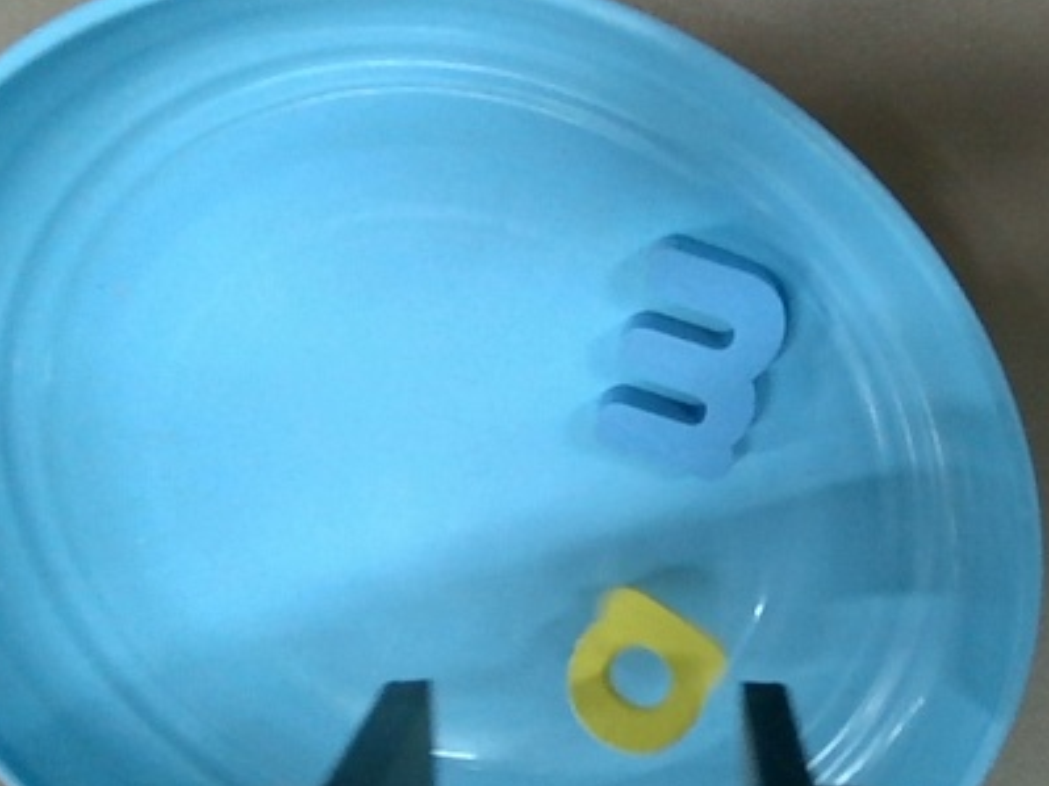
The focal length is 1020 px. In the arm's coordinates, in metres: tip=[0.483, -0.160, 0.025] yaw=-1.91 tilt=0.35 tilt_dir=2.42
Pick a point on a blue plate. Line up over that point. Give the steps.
Blue plate: pixel (114, 235)
Where the gripper would land: (604, 651)
Gap right in the image ≈ -0.078 m
Gap up in the image ≈ 0.075 m
Image right, in the arm's axes = (cos(yaw), sin(yaw)) = (cos(-1.91), sin(-1.91)) = (-0.333, -0.943)
Image up, in the arm's axes = (-sin(yaw), cos(yaw)) = (0.943, -0.333)
Move = gap right * image right + gap up * image up = -0.078 * (-0.333, -0.943) + 0.075 * (0.943, -0.333) = (0.097, 0.049) m
New position = tip + move = (0.483, -0.160) + (0.097, 0.049) = (0.580, -0.111) m
Distance to move = sqrt(0.097^2 + 0.049^2) = 0.109 m
Already lined up (within 0.02 m)? 0.109 >= 0.02, so no
